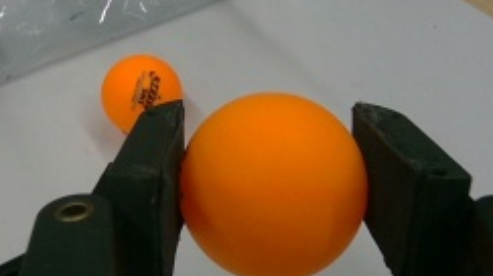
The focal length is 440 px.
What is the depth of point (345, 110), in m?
0.254
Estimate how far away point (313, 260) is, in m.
0.078
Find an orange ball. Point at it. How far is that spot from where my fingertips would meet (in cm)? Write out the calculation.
Where the fingertips would meet: pixel (267, 136), depth ≈ 11.2 cm
Orange ball: pixel (272, 177), depth ≈ 7.6 cm
Forward = object depth − fingertip depth = 7.6 − 11.2 = -3.6 cm
Right of the fingertips ≈ -0.2 cm
Down from the fingertips ≈ 0.5 cm
Distance = √(forward² + right² + down²) = √((-3.6)² + (-0.2)² + 0.5²) = 3.6 cm
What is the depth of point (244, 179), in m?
0.076
